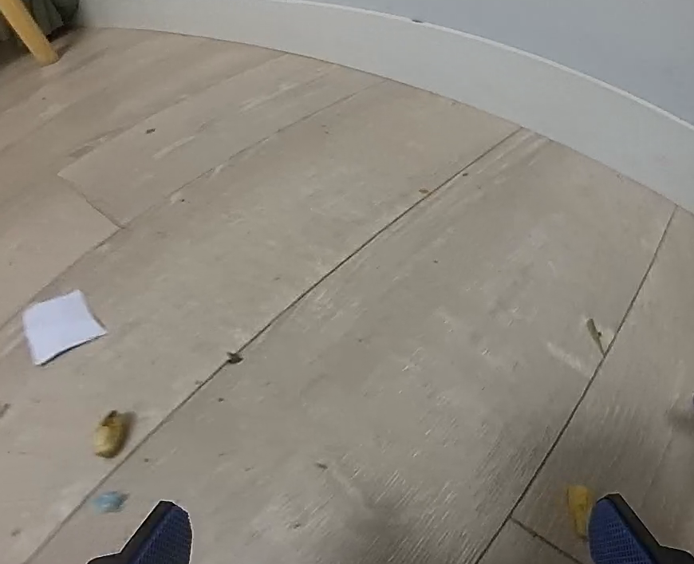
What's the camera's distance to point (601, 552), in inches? 3.5 in
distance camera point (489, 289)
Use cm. 30.3 cm
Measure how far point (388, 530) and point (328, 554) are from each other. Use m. 0.030 m
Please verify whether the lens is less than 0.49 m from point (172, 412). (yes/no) yes
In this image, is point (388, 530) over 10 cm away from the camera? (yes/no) yes
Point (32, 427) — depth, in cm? 24.5 cm
